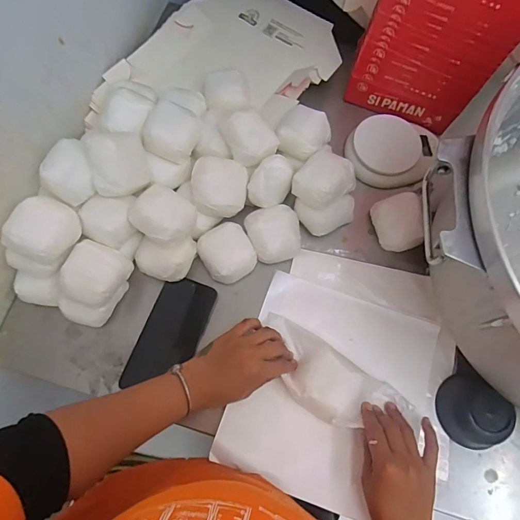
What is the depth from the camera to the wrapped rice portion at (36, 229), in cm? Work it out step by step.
Edges: (11, 212), (74, 244)
Actual span parallel to the image plane ≈ 9.0 cm
Apparent span = √((74 − 11)² + (244 − 212)²) = 71 px
Focal length ≈ 390 px
Distance from the camera = focal length × actual span ÷ apparent span = 390 × 9.0 ÷ 71 = 49.4 cm
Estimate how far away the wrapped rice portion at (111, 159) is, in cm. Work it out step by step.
Edges: (82, 138), (149, 182)
Actual span parallel to the image plane ≈ 10.7 cm
Apparent span = √((149 − 82)² + (182 − 138)²) = 80 px
Distance from the camera = focal length × actual span ÷ apparent span = 390 × 10.7 ÷ 80 = 52.2 cm
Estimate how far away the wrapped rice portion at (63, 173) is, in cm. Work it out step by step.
Edges: (71, 138), (72, 207)
Actual span parallel to the image plane ≈ 9.0 cm
Apparent span = √((72 − 71)² + (207 − 138)²) = 69 px
Distance from the camera = focal length × actual span ÷ apparent span = 390 × 9.0 ÷ 69 = 50.9 cm
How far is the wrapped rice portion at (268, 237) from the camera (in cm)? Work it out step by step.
Edges: (263, 208), (280, 262)
Actual span parallel to the image plane ≈ 8.4 cm
Apparent span = √((280 − 263)² + (262 − 208)²) = 57 px
Distance from the camera = focal length × actual span ÷ apparent span = 390 × 8.4 ÷ 57 = 57.5 cm
